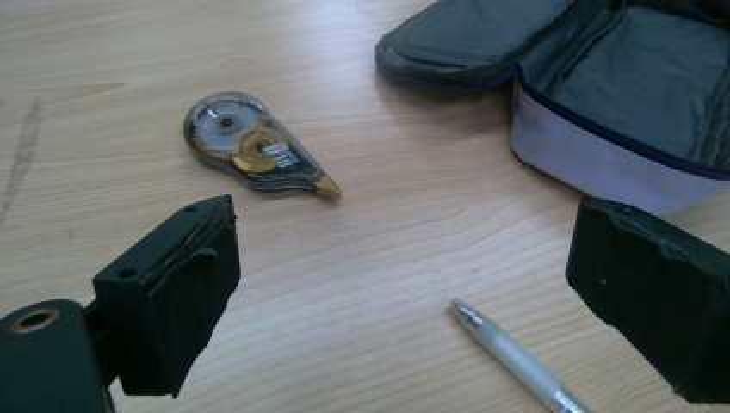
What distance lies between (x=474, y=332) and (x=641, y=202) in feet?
0.367

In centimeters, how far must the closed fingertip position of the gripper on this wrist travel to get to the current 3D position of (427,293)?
8.3

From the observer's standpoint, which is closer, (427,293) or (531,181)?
(427,293)

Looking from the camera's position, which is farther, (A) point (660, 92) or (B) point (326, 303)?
(A) point (660, 92)

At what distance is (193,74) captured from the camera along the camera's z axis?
0.253 metres

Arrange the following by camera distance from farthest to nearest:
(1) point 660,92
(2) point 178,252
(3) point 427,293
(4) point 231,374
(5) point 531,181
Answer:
1. (1) point 660,92
2. (5) point 531,181
3. (3) point 427,293
4. (4) point 231,374
5. (2) point 178,252

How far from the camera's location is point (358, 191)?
8.26 inches

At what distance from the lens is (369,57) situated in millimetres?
268

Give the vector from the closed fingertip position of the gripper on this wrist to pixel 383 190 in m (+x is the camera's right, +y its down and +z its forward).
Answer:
(0.000, -0.011, 0.099)

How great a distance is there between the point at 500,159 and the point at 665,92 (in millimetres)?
131

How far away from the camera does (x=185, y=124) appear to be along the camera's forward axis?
0.211 meters

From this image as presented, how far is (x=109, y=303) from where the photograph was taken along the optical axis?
2.42 inches

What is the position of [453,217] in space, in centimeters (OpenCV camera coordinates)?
(4.8, 0.6, 20.3)

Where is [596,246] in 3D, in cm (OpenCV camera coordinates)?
(5.2, 0.9, 8.4)

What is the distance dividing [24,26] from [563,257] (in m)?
0.395

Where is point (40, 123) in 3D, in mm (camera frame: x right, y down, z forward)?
(-199, -51, 227)

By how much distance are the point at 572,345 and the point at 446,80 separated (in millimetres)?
154

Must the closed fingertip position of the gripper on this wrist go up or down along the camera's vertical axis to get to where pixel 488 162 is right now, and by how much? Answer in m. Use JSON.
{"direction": "up", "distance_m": 0.028}

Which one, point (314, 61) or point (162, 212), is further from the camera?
point (314, 61)

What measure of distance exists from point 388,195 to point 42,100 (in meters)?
0.229

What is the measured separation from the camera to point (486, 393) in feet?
0.526

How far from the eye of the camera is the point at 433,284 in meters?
0.184

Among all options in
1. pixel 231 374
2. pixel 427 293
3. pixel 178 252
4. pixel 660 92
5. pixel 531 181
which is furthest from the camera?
pixel 660 92

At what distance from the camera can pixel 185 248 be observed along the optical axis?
0.237 ft

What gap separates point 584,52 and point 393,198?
0.546 feet

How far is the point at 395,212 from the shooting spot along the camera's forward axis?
0.669ft

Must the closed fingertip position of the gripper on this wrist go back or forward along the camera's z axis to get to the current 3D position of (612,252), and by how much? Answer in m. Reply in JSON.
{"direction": "back", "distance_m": 0.032}
